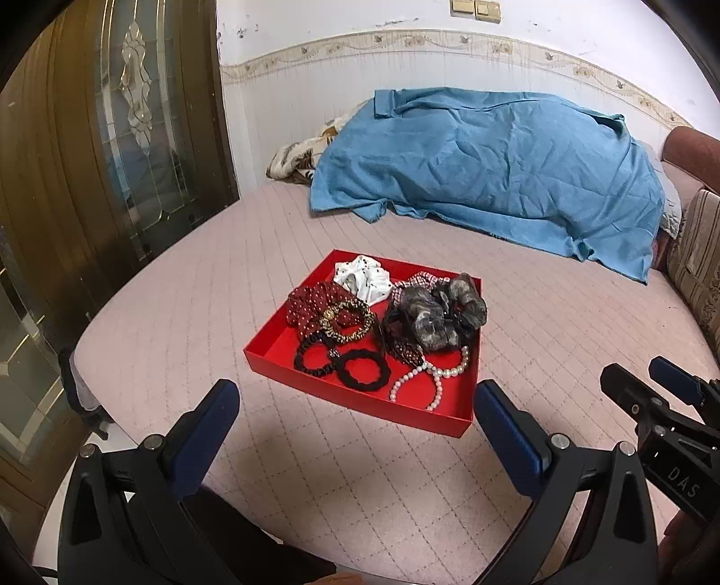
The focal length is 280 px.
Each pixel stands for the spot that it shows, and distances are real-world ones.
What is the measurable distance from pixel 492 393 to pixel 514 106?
848mm

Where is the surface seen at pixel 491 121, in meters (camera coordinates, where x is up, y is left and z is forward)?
(0.501, -0.371, 0.583)

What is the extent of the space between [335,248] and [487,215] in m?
0.367

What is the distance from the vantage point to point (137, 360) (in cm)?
30.4

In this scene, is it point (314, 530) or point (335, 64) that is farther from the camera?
point (335, 64)

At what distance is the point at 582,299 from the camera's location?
38.3 centimetres

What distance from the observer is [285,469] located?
0.695 ft

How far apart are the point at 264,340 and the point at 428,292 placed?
7.71 inches

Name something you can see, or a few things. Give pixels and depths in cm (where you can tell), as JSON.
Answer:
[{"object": "white scrunchie", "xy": [362, 279], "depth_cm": 35.9}, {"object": "pearl bracelet", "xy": [437, 378]}, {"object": "red dotted scrunchie", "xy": [308, 306], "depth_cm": 34.2}, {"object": "patterned pillow", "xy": [297, 158], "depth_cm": 75.4}, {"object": "blue cloth", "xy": [495, 167], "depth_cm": 52.3}, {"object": "red tray", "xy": [275, 349], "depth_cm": 31.8}]

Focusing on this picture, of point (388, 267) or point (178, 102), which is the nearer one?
point (388, 267)

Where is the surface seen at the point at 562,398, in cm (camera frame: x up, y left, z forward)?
(-11.5, -24.3, 24.7)

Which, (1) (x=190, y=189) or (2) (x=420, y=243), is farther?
(1) (x=190, y=189)

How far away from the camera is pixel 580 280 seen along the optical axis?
425 millimetres

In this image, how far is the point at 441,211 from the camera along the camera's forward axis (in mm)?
622

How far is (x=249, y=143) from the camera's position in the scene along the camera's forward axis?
1.060 m

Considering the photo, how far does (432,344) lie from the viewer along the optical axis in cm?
28.4

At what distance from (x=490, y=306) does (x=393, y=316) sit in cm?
17.5

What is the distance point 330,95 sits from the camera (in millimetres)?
826
